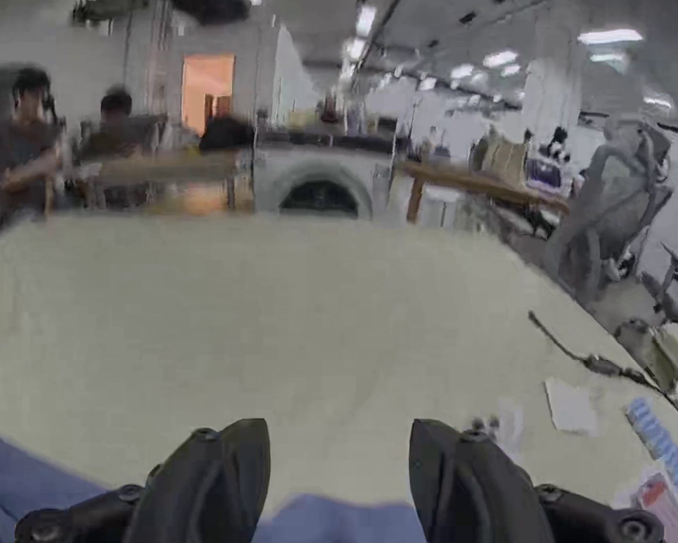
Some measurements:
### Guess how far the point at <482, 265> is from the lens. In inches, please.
About 28.3 in

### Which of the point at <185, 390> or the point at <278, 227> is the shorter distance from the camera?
The point at <185, 390>

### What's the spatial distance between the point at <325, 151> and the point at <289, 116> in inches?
About 255.3 in

